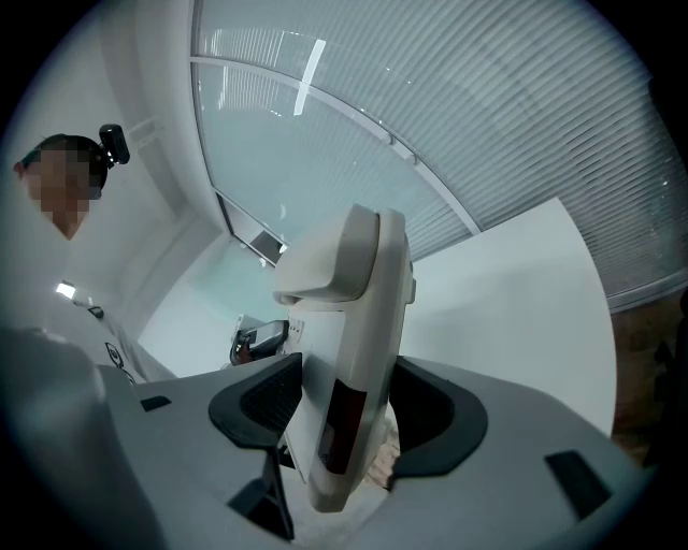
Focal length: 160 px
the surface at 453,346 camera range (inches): 12.0
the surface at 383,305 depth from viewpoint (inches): 3.1
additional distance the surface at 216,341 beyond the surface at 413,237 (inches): 34.1
